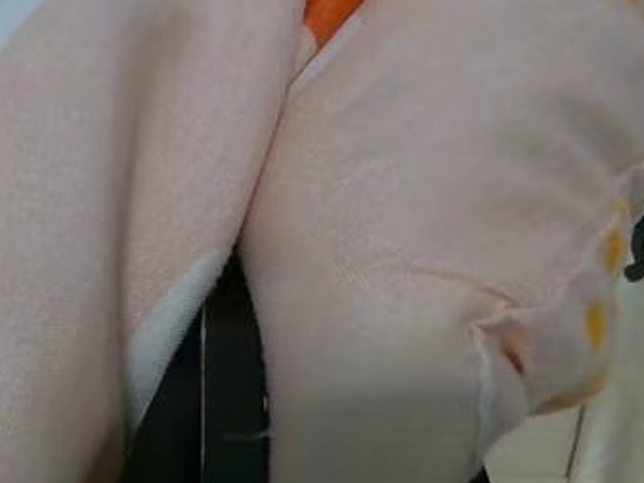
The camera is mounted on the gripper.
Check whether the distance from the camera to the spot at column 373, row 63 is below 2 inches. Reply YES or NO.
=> NO
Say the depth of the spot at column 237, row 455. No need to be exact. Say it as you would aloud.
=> three inches
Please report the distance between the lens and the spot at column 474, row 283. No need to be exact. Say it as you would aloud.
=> three inches
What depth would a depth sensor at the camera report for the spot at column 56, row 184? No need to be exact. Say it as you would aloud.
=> three inches
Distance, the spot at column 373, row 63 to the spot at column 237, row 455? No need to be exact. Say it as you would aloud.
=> two inches
